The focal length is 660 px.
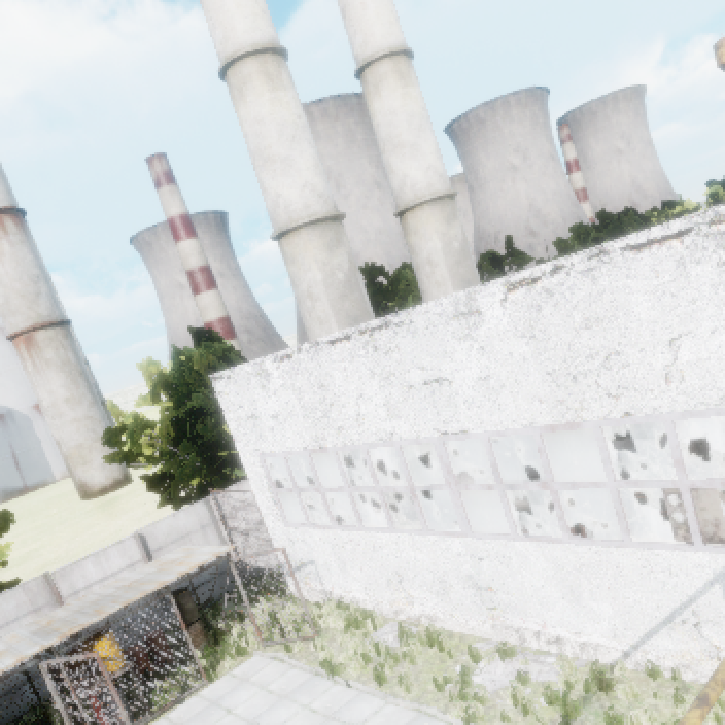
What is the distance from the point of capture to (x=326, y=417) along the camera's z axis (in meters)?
17.4

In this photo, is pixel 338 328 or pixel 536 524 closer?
pixel 536 524

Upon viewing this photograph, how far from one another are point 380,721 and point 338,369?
8.15 metres

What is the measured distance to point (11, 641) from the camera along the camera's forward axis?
17.1 m

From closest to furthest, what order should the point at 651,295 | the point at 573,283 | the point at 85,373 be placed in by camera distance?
the point at 651,295 < the point at 573,283 < the point at 85,373

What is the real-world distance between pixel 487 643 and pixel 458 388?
6.33 meters

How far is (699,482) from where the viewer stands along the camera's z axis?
33.7ft

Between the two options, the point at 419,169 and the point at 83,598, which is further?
the point at 419,169

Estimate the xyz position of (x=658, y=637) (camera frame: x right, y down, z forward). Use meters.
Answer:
(5.54, 5.16, 11.52)

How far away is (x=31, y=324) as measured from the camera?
6425 cm

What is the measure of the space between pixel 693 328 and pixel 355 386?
820cm

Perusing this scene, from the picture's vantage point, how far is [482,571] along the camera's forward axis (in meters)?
14.6

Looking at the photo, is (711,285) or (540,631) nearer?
(711,285)

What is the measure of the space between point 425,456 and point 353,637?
10742mm

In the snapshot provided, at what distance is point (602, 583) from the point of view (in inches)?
479

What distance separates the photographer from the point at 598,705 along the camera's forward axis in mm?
11428

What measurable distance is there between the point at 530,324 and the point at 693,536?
15.0ft

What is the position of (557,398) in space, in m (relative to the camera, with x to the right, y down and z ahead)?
(3.56, 0.71, 11.86)

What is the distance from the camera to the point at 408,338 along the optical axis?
14.3 meters

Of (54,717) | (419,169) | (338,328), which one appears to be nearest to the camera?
(54,717)

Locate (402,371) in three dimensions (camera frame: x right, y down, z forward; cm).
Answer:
(92, 28, 1472)

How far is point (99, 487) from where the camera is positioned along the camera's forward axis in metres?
65.1

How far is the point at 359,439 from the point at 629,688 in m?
8.33
